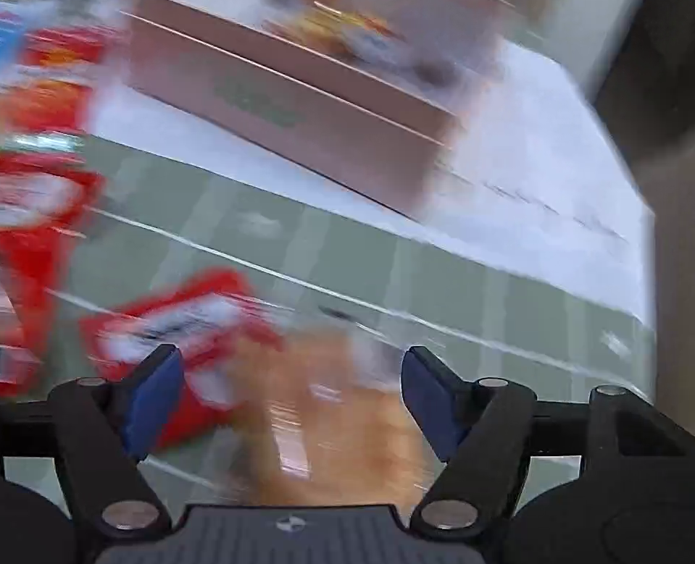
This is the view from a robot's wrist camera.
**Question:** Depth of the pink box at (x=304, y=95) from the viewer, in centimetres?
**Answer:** Depth: 25.9 cm.

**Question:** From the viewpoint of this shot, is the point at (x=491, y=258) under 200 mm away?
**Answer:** No.

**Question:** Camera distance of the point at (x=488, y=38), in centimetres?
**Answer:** 38.0 cm, roughly.

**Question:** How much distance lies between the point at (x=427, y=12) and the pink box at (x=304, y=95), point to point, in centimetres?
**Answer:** About 19.5 cm.

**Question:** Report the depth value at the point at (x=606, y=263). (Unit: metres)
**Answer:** Estimated at 0.304 m.

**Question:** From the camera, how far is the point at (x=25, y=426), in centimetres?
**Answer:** It's 7.5 cm away.

